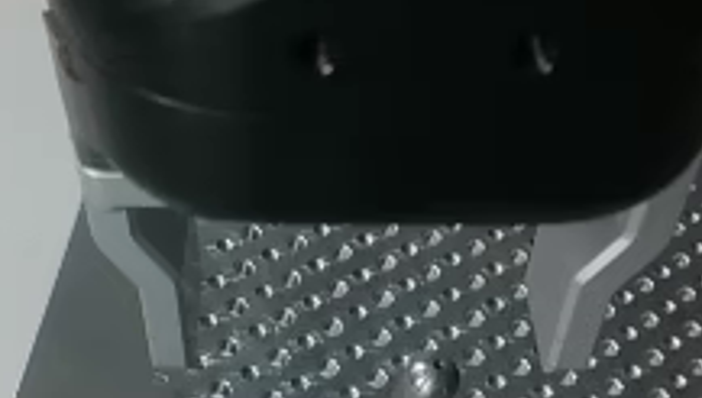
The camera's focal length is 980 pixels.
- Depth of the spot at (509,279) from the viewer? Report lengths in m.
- 0.437 meters
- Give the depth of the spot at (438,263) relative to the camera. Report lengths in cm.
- 43.3 centimeters
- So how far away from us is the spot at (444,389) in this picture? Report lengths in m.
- 0.204 meters
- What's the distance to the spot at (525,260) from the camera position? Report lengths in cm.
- 44.8 centimeters
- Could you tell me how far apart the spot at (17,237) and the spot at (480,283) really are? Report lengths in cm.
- 19.9 centimeters
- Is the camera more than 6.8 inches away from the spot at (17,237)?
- yes
